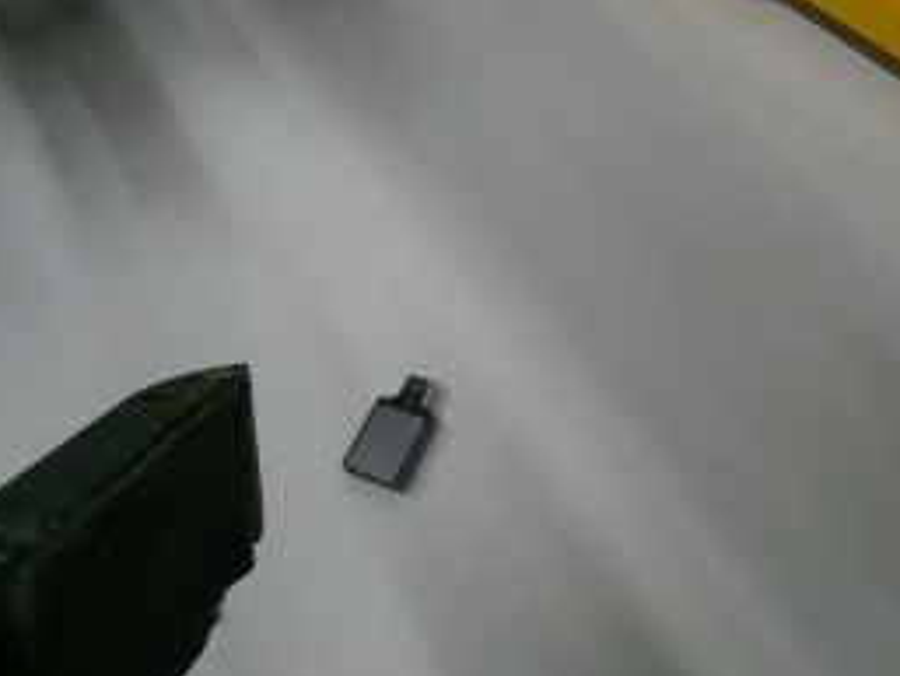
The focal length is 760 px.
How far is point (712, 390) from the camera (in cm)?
17.7
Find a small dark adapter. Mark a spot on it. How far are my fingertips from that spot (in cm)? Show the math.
Where the fingertips would meet: pixel (612, 376), depth ≈ 11.2 cm
Small dark adapter: pixel (397, 432), depth ≈ 17.2 cm
Ahead = object depth - fingertip depth = 17.2 - 11.2 = 6.0 cm
Right of the fingertips ≈ -4.4 cm
Down from the fingertips ≈ 1.6 cm
Distance = sqrt(ahead^2 + right^2 + down^2) = sqrt(6.0^2 + (-4.4)^2 + 1.6^2) = 7.6 cm
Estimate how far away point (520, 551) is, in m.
0.16
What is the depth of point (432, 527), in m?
0.17
